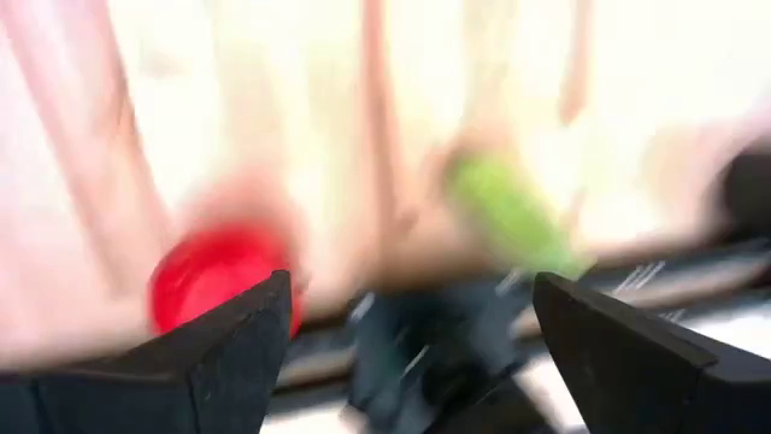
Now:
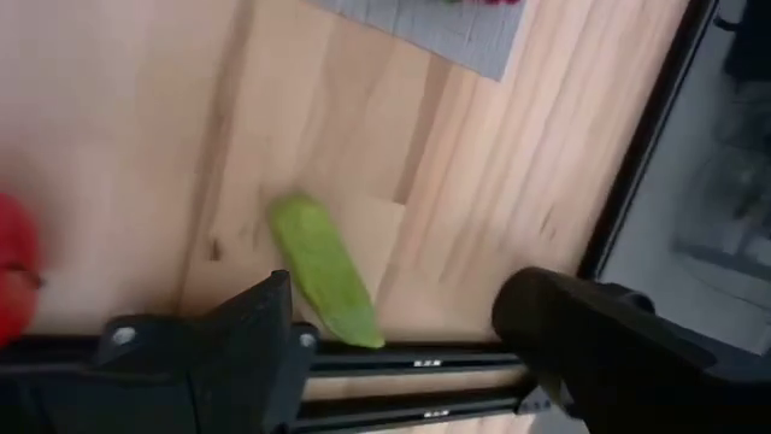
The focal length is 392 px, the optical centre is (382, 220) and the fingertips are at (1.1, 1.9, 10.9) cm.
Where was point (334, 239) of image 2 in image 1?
[517, 183]
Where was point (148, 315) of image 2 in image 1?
[371, 292]
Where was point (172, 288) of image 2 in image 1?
[381, 265]
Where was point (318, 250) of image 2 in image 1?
[500, 197]
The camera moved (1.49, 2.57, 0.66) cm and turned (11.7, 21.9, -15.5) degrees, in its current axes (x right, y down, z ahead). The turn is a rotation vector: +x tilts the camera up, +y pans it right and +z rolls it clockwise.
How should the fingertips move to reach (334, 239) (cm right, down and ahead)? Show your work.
Match in image 1: (517, 183)
Lens distortion: small
With the camera's turn undone = (517, 183) rotated by (-11.7, -21.9, 15.5) degrees = (358, 279)
Parallax in y = 279 - 239 = 40 px
Pixels from centre = 279 - 220 = 59 px
Depth = (focal length * move down - pixels from centre * move ahead) / parallax = (392 * 2.57 - 59 * 0.66) / 40 = (1007.44 - 38.94) / 40 = 968.5 / 40 = 24.2 cm
Right of the camera = (x - centre x) * depth / focal length = (334 - 382) * 24.2 / 392 = -3.0 cm
Down from the camera = (y - centre y) * depth / focal length = (239 - 220) * 24.2 / 392 = 1.2 cm
Offset = (right, down, depth) - fingertips = (-3.0, 1.2, 24.2) - (1.1, 1.9, 10.9) = (-4.1, -0.7, 13.3) cm
Between the fingers? no
